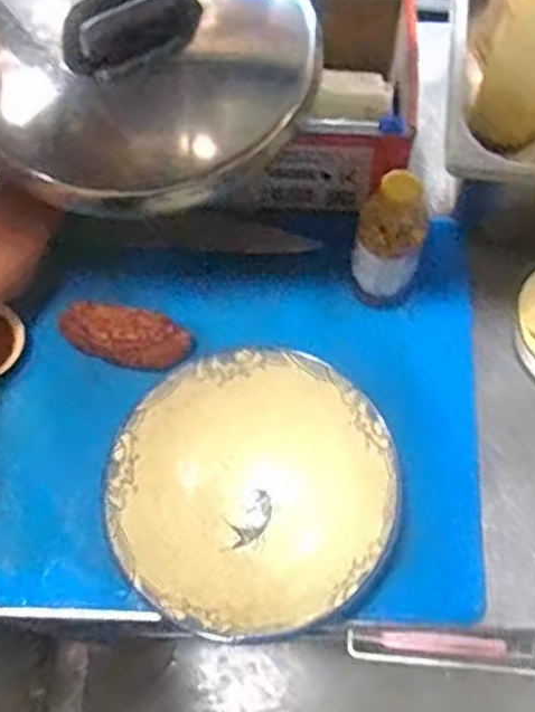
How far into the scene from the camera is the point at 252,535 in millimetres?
628

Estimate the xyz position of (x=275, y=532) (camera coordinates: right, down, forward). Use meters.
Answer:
(0.007, 0.130, 0.622)

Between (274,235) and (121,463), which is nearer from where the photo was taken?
(121,463)

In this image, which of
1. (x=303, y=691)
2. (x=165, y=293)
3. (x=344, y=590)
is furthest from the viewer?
(x=303, y=691)

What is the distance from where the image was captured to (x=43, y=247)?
677 millimetres

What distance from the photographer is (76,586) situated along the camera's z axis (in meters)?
0.65

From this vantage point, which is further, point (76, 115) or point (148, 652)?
point (148, 652)

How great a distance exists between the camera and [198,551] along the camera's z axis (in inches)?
25.03

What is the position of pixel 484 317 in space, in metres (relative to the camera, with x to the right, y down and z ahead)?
(0.191, -0.034, 0.727)

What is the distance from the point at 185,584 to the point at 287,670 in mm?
815

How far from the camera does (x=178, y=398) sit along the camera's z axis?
0.63m

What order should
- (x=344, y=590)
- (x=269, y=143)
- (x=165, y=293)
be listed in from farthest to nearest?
(x=165, y=293), (x=269, y=143), (x=344, y=590)

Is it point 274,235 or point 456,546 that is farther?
point 274,235

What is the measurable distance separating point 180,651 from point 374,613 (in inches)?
33.06

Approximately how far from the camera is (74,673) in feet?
4.54

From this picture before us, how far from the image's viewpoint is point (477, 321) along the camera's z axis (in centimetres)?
72.6

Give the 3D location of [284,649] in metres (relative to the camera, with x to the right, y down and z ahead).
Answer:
(0.029, 0.473, 1.369)

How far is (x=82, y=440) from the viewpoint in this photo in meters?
0.68

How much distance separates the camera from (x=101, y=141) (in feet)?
2.52

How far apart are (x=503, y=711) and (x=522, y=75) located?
106.0 centimetres

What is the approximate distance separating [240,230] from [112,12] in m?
0.21

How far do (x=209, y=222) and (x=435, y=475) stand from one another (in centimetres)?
29.0

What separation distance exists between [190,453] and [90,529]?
3.93 inches
